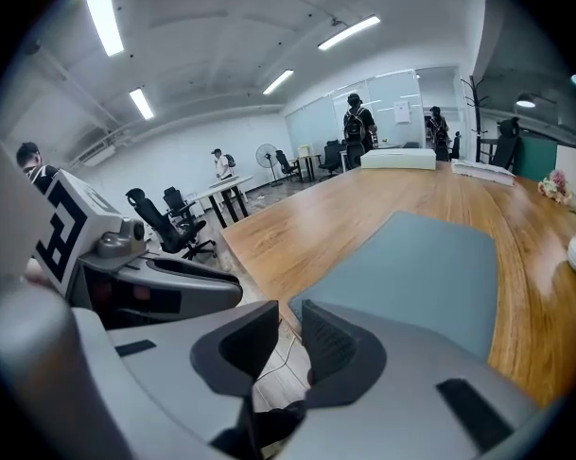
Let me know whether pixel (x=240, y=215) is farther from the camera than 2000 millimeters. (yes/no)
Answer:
Yes.
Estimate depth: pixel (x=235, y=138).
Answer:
380.4 centimeters or so.
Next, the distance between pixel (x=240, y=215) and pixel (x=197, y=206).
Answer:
My estimate is 207.3 centimeters.
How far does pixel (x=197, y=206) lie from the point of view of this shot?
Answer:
That's 377.4 centimeters.
